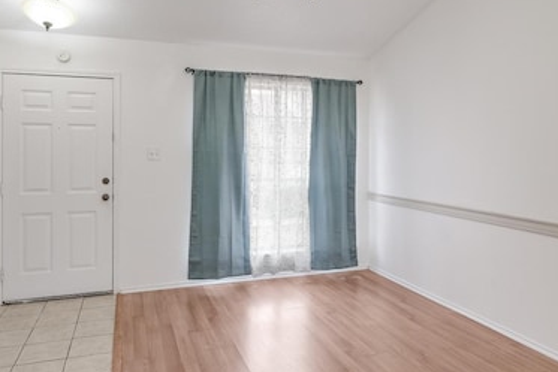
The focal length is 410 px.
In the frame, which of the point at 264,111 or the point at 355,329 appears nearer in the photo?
the point at 355,329

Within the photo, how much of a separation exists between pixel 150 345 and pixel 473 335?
2300 millimetres

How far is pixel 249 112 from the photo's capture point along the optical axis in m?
4.10

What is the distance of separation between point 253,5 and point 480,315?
10.2ft

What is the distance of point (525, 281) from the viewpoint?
9.57ft

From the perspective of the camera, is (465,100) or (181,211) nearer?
(465,100)

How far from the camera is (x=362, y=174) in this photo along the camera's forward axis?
15.2 feet

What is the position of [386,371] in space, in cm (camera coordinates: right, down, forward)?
(65, 111, 256)

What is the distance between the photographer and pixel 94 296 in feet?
12.4

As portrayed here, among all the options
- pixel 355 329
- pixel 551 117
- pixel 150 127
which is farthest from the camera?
pixel 150 127

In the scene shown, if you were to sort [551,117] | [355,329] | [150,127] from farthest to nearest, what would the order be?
[150,127], [355,329], [551,117]

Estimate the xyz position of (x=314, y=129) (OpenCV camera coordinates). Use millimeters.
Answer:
(377, -619, 4315)

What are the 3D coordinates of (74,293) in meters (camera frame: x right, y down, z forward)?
(-1.86, 0.96, 3.75)

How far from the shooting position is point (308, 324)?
3222mm

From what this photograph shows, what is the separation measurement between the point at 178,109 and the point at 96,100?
2.41 ft

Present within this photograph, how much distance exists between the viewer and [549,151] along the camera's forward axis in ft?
8.83

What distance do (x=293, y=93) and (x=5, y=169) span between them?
2751 mm

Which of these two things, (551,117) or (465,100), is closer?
(551,117)

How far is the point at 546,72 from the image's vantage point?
8.76 feet

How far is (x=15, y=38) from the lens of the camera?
3.41 metres

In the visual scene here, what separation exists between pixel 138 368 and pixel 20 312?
1.50 metres

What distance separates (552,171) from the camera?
2685 millimetres

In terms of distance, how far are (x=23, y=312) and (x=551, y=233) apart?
13.1ft
